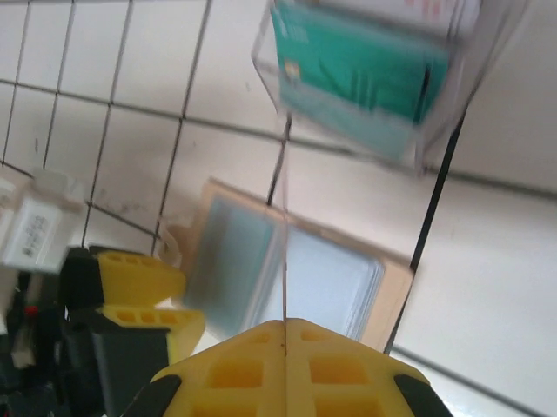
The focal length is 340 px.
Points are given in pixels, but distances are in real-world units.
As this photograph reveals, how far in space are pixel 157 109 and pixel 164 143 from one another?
3.3 centimetres

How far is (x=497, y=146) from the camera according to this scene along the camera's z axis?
16.8cm

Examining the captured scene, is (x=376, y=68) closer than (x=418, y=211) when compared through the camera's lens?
Yes

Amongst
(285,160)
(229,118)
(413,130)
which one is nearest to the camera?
(413,130)

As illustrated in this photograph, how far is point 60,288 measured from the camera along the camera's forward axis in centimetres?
19.5

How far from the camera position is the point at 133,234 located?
30.3cm

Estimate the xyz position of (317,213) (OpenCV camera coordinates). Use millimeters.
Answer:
(24, 1, 215)

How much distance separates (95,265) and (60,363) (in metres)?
0.07

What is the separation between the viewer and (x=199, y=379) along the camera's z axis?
2.47 inches

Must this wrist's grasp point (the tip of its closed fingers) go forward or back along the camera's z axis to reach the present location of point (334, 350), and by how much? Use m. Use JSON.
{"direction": "back", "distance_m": 0.021}

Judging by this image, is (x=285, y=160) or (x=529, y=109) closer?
(x=529, y=109)

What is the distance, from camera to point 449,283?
0.579 feet

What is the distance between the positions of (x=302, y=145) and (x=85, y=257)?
15.8 cm

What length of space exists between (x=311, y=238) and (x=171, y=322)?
95mm

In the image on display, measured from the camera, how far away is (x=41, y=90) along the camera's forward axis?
0.39 m

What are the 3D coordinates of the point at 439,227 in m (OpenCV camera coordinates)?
(0.085, 0.008, 0.180)

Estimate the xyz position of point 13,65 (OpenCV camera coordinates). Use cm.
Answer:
(-33.1, -18.4, 42.6)

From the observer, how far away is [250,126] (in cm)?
24.2

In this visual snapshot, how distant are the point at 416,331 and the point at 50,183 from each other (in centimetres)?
20.2

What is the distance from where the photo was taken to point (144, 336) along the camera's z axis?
17.5 centimetres

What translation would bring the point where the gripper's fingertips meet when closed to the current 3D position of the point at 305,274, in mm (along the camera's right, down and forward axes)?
(14, 4, 116)

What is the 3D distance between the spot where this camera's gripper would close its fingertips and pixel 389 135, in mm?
114

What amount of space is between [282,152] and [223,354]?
172 millimetres

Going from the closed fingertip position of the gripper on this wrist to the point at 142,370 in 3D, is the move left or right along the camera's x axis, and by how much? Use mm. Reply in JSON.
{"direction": "left", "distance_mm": 74}

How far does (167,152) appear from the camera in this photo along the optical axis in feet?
0.93

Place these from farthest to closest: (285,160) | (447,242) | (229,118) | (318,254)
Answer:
(229,118), (285,160), (318,254), (447,242)
